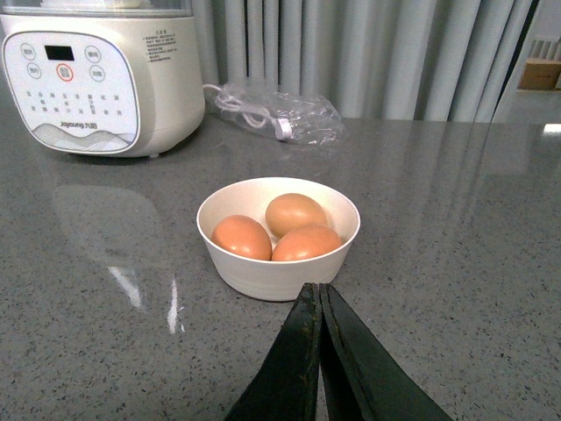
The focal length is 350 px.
Of pixel (x=368, y=74) and pixel (x=518, y=351), which one is farther from the camera? Tell me briefly.
Answer: Pixel (x=368, y=74) is further.
Looking at this photo, what's the depth of pixel (x=163, y=312)? Tell me briefly.
Answer: It's roughly 9 in from the lens.
How far does pixel (x=531, y=333) lie from the point of view of this shot? Tell me briefly.
Answer: That's 9 in.
Using depth, how far is pixel (x=201, y=30) from pixel (x=163, y=312)? Tell me briefly.
Answer: Estimated: 21 in.
From this vantage point, how far off is pixel (x=304, y=85)? Tell me briefly.
Answer: Approximately 25 in.
